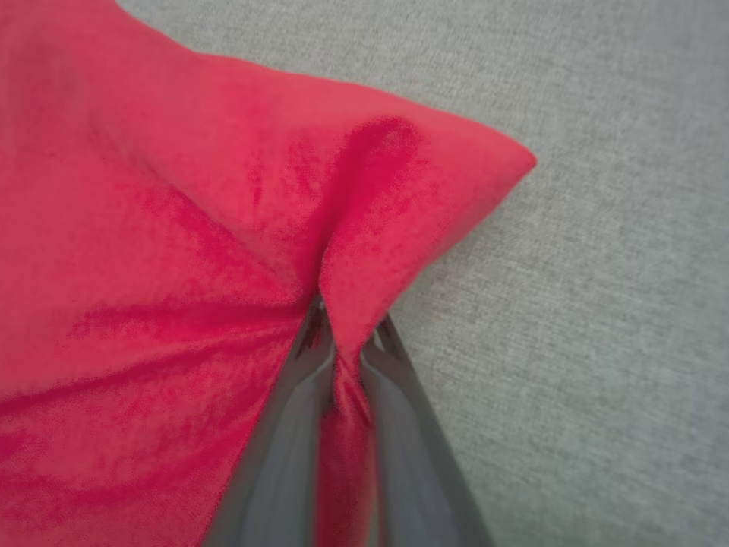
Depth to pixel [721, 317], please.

~102mm.

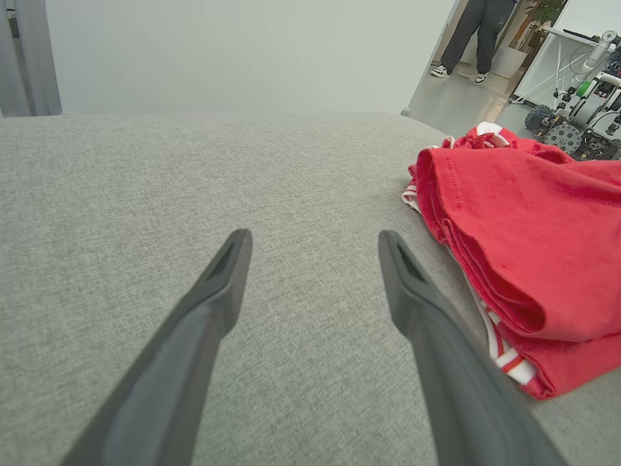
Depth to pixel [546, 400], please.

~163mm.

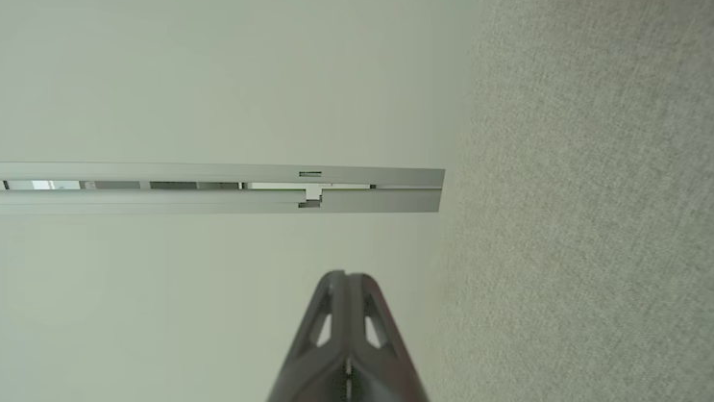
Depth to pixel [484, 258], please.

~312mm.

